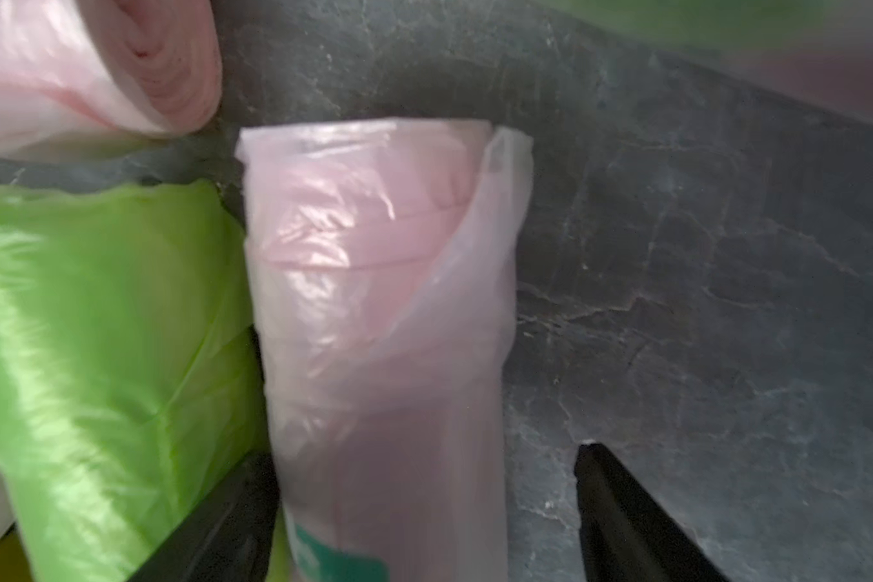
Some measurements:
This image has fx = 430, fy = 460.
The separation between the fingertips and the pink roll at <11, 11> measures 4.4 in.
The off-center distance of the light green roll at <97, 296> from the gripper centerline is 2.3 in left.
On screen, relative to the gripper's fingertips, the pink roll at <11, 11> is higher.
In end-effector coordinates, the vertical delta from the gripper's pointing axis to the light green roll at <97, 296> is 1.8 in up.
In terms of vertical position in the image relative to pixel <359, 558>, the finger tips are further up.
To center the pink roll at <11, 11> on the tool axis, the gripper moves 2.6 in left and 3.4 in up.
